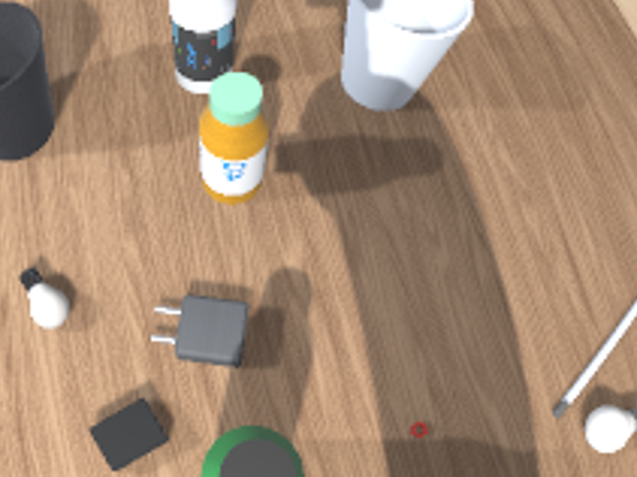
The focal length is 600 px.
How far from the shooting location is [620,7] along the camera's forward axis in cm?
58.9

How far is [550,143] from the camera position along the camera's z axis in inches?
19.18

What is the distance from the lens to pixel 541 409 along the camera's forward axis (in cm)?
39.5

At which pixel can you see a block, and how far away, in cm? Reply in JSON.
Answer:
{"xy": [128, 436], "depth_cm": 33.0}

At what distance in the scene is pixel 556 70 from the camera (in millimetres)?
524

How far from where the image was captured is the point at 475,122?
1.579 feet

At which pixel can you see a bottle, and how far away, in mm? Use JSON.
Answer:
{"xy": [252, 475], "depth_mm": 215}

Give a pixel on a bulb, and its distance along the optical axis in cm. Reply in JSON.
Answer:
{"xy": [43, 300], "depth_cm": 34.6}

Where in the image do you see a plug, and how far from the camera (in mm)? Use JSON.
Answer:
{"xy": [209, 330], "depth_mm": 360}

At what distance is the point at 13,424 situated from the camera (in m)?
0.337

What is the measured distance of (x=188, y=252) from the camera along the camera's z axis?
1.313 ft

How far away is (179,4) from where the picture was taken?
0.370 meters
